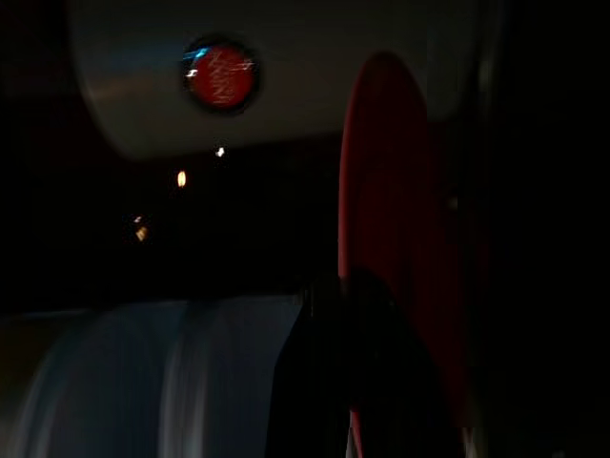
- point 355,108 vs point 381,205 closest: Point 355,108
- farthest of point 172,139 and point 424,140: Point 172,139
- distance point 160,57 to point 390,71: 6 in
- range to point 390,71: 7 in
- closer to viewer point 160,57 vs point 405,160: Point 405,160
